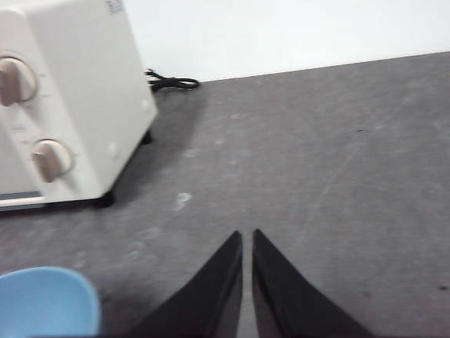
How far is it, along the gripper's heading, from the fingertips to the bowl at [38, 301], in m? 0.080 m
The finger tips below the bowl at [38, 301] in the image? no
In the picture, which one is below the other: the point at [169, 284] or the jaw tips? the point at [169, 284]
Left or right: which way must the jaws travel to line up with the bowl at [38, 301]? left
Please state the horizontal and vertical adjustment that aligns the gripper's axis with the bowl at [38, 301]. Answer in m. left 0.140 m, down 0.104 m
